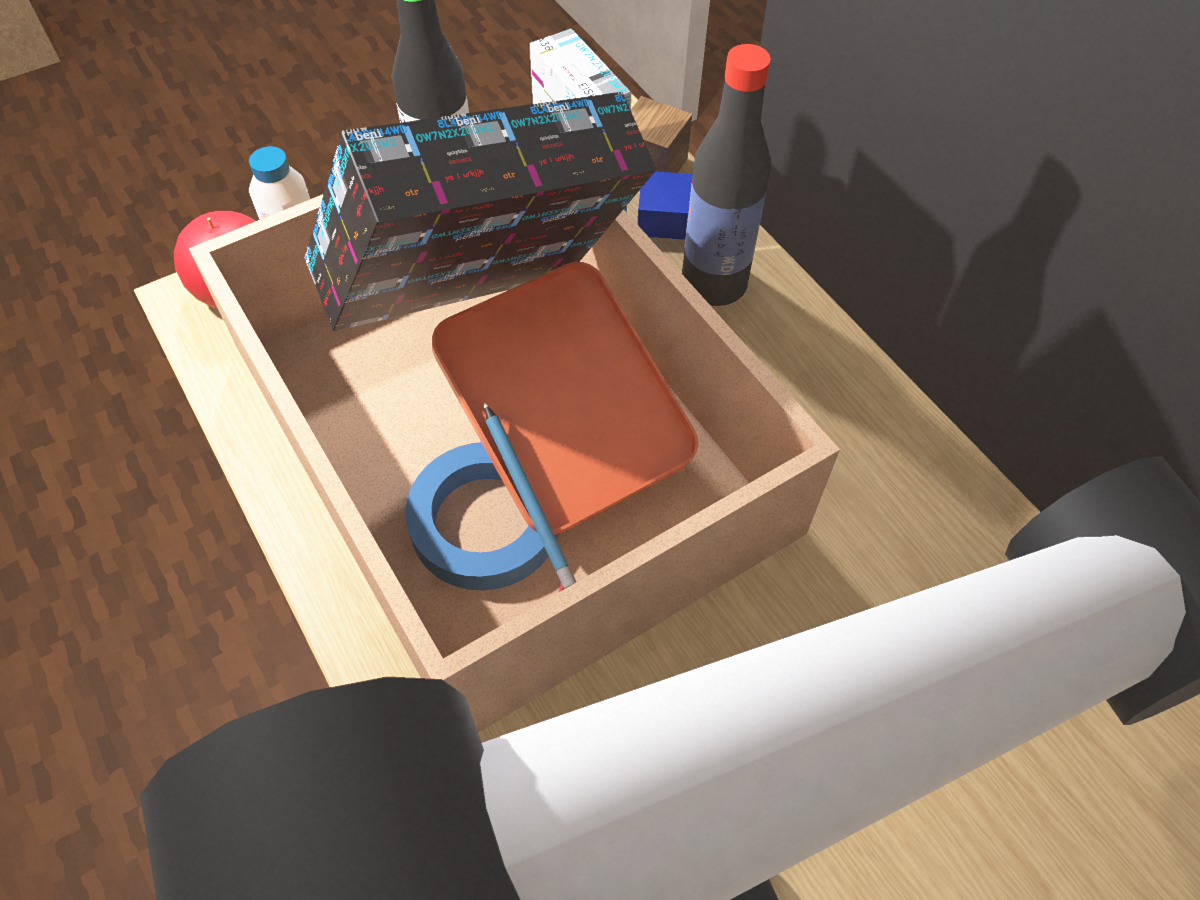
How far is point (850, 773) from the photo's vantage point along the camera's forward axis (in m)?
0.375

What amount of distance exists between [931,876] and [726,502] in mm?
269

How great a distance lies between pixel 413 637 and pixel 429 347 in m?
0.331

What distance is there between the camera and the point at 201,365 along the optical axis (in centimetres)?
84.2

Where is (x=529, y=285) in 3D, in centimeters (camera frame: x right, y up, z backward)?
(-5.3, 12.5, -75.7)

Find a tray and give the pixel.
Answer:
[566, 393]

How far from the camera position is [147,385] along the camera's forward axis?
76.95 inches

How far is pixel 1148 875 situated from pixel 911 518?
278mm

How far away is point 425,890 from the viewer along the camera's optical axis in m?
0.272

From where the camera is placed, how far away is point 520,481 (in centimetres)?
70.0

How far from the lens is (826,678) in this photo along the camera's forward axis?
0.392 metres

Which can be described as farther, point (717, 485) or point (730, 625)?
point (717, 485)

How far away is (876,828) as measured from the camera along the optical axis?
0.647 meters

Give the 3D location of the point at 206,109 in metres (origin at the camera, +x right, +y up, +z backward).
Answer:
(-0.942, 0.815, -2.392)

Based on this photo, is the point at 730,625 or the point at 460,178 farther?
the point at 730,625

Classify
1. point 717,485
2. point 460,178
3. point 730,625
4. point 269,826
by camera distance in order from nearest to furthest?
point 269,826, point 460,178, point 730,625, point 717,485

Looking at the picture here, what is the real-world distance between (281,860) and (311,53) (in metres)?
2.578

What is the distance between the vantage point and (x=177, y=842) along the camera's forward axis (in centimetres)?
28.3
